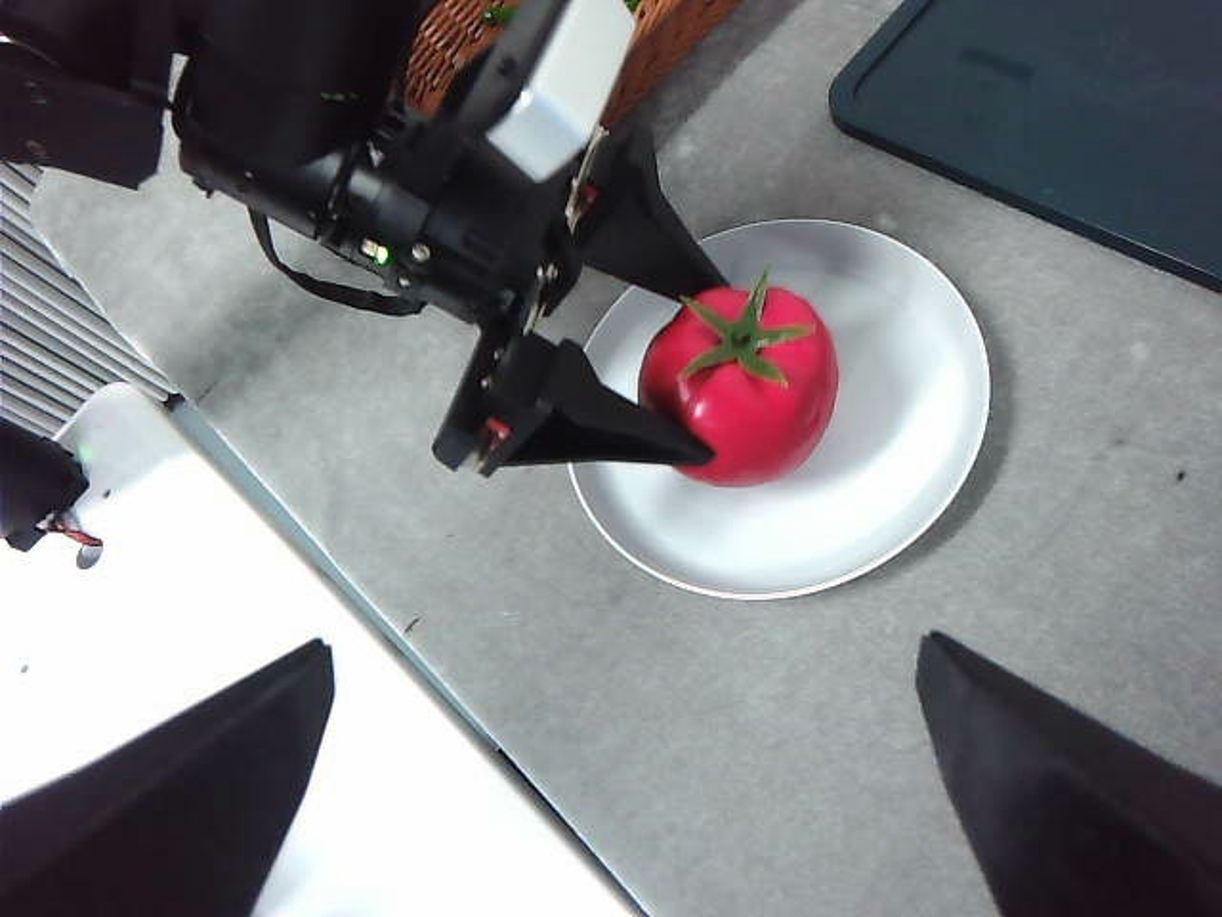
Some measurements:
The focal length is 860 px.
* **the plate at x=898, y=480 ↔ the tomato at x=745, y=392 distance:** 8.5 centimeters.
